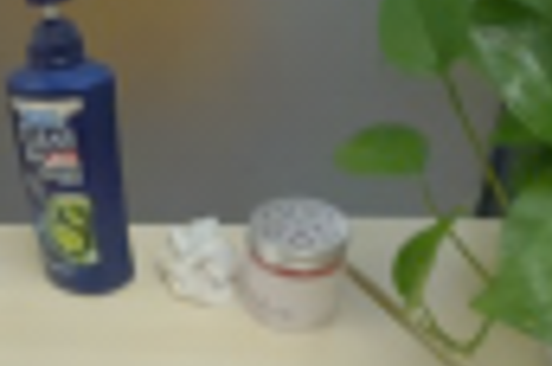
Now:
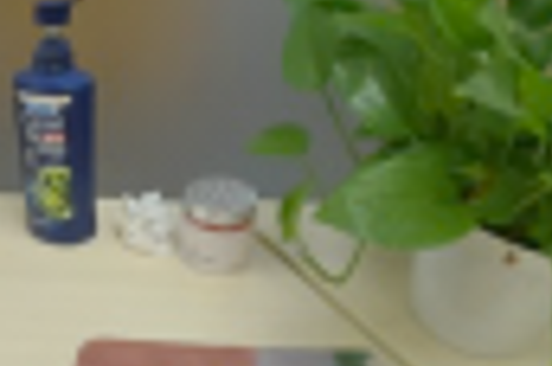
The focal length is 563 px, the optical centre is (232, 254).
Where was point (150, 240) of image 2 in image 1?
[206, 286]
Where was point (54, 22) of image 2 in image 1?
[52, 0]
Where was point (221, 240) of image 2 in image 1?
[301, 288]
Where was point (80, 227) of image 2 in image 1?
[111, 272]
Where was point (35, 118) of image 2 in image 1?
[37, 133]
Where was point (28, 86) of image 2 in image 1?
[25, 90]
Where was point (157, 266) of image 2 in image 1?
[216, 321]
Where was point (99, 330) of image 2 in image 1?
out of view
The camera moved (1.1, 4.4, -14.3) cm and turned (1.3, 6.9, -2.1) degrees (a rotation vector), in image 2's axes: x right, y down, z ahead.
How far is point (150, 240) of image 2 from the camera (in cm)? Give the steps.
In image 1: (206, 286)
Lens distortion: small
With the camera's turn undone = (206, 286) rotated by (-1.3, -6.9, 2.1) degrees = (136, 297)
Shift in y = 297 - 240 = 57 px
Pixels from centre = 297 - 254 = 43 px
Depth = (focal length · move down - pixels from centre · move ahead) / shift = (563 · 4.4 - 43 · (-14.3)) / 57 = (2477.2 - (-614.9)) / 57 = 3092.1 / 57 = 54.2 cm
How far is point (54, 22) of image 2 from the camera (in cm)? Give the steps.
In image 1: (52, 0)
Lens distortion: too large to triangulate
Depth by eye ≈ 43.5 cm
